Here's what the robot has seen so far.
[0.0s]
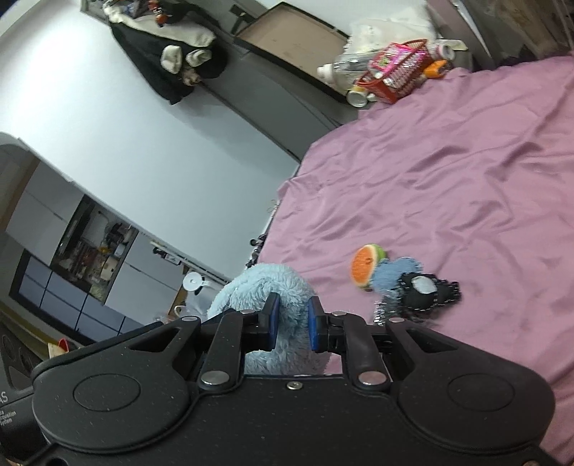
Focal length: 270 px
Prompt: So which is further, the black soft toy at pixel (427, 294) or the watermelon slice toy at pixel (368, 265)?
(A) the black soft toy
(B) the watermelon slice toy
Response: B

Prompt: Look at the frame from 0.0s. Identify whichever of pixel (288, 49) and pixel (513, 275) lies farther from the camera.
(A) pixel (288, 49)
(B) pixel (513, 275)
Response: A

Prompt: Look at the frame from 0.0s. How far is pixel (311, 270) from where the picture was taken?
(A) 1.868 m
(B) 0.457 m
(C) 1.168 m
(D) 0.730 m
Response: B

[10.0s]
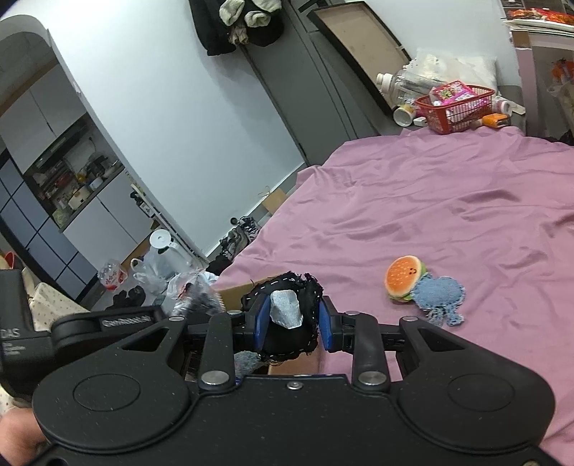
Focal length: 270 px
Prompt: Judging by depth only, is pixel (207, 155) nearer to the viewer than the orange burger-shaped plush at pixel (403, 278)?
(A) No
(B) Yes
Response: A

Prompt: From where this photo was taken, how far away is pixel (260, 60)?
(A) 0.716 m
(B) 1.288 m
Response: B

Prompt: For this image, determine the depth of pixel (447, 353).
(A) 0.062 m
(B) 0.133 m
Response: A

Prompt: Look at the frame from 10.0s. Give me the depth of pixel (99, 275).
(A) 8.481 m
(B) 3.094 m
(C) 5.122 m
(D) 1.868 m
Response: D

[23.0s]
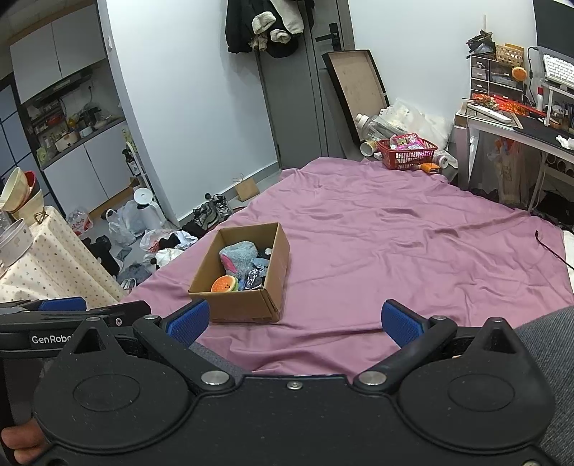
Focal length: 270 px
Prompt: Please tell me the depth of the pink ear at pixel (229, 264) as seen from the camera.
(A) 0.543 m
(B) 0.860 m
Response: A

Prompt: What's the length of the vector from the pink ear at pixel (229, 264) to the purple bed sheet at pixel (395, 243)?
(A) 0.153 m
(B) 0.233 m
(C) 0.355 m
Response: C

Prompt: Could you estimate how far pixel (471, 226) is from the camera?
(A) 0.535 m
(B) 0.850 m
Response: A

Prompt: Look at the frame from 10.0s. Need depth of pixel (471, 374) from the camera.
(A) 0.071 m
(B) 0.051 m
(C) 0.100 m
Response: B

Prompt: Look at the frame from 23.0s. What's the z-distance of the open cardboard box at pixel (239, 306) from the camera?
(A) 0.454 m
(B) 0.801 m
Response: A

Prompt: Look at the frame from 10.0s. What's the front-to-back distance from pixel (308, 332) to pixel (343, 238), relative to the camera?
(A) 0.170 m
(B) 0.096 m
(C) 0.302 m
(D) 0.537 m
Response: C

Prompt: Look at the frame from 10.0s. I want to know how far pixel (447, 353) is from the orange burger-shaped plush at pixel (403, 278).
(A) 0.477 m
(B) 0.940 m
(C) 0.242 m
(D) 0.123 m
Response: C

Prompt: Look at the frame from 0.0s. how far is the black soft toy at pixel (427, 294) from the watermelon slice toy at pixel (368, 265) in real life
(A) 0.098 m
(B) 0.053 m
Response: A

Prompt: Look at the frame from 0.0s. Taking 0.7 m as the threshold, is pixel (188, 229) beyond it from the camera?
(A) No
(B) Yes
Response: B

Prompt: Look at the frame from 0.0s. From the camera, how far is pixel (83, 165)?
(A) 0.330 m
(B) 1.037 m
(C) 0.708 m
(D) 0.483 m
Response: B

